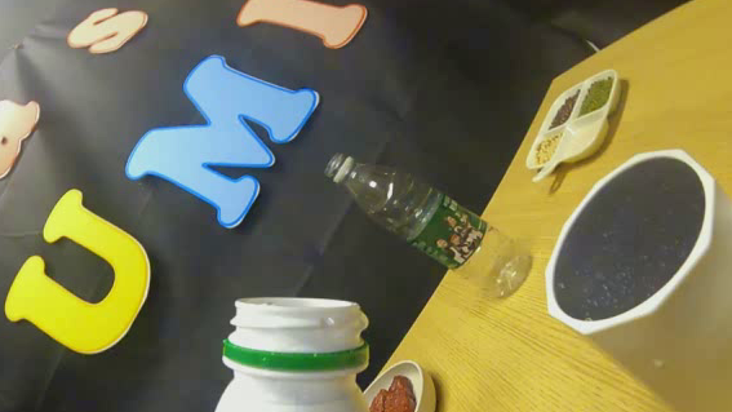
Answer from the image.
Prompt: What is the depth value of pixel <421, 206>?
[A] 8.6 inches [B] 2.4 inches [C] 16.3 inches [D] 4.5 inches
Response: C

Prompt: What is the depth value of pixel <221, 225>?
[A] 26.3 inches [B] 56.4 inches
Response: A

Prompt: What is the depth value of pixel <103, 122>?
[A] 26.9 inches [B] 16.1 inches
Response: A

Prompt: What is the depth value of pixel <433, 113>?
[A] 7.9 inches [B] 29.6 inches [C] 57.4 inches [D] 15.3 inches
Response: B

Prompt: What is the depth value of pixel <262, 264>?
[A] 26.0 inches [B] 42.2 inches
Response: A

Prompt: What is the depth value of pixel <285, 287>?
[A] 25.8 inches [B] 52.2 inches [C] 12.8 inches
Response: A

